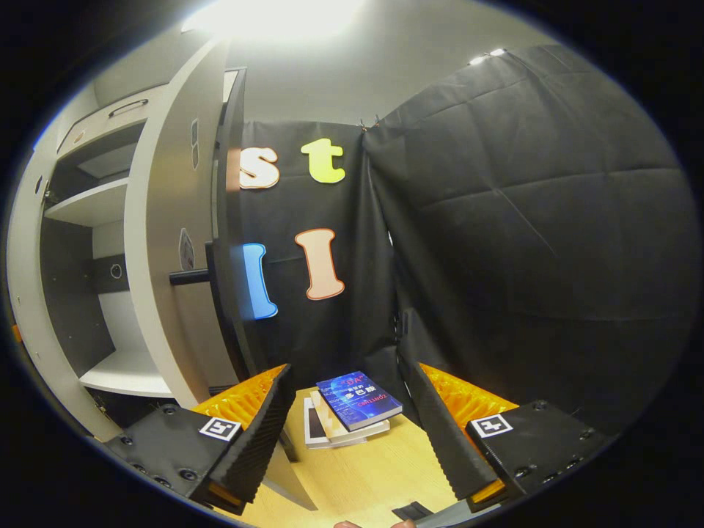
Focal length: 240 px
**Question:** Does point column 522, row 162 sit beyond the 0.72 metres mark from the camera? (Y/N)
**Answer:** N

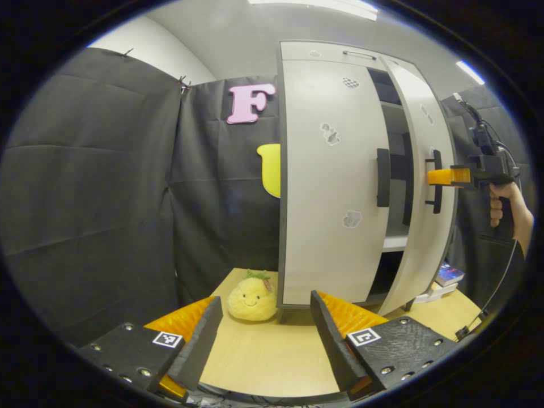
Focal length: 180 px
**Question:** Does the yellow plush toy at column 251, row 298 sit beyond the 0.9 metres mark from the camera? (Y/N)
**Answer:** N

